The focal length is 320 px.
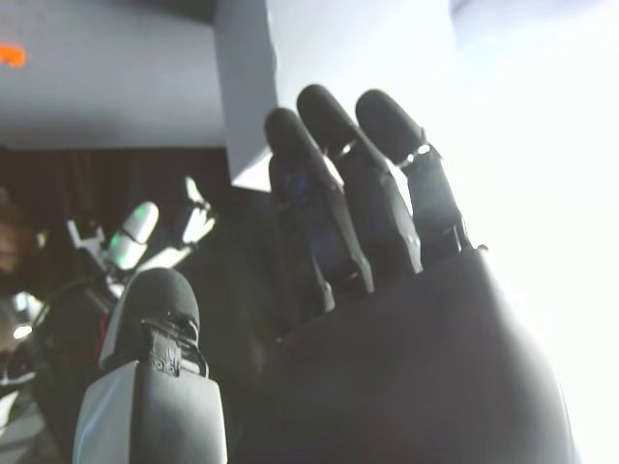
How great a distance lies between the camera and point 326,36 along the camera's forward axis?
0.193 metres

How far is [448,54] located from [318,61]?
0.110 m

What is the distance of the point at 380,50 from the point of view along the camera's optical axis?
0.691 feet

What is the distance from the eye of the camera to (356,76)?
20.3 centimetres

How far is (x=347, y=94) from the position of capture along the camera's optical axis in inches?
7.88

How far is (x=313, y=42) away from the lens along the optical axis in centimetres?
18.9

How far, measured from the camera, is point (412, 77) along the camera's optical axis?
0.222 m

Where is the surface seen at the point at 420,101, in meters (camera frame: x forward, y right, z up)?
(0.225, 0.063, 0.102)

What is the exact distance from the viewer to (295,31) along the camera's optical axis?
0.184 meters

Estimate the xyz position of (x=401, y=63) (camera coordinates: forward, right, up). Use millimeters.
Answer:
(218, 48, 126)

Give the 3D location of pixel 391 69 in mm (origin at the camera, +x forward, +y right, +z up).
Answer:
(215, 40, 120)

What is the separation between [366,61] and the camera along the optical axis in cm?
20.6

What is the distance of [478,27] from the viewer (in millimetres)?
339
